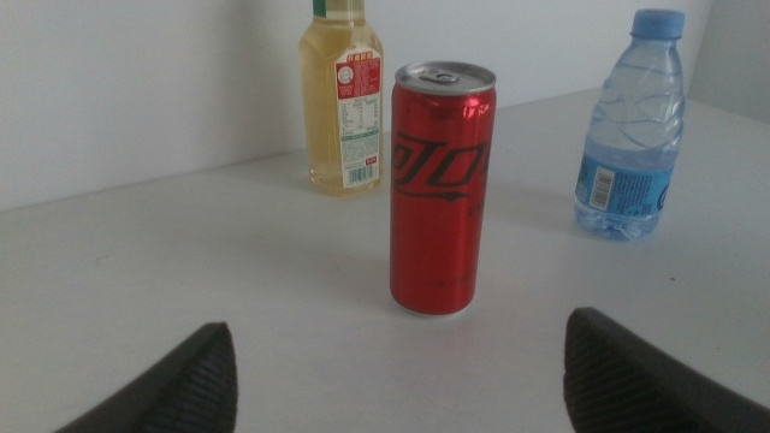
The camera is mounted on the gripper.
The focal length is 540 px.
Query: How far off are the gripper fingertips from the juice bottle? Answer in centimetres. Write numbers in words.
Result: thirty-five centimetres
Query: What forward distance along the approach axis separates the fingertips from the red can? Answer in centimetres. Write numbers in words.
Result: eighteen centimetres
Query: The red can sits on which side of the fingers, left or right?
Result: right
